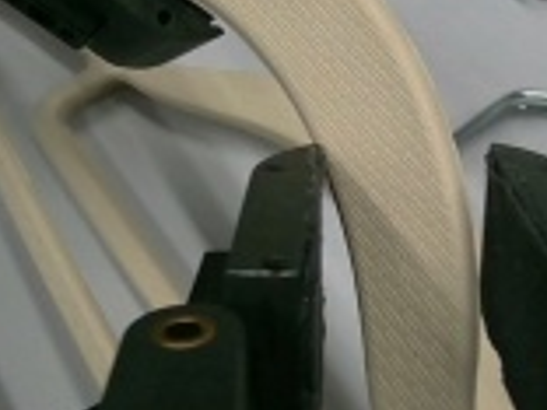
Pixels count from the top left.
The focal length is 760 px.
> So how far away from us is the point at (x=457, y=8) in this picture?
21.6 cm.
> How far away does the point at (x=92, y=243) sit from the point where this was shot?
18.7 cm.
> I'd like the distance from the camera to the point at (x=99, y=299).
17.9 cm.
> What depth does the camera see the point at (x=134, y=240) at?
18.4 cm.
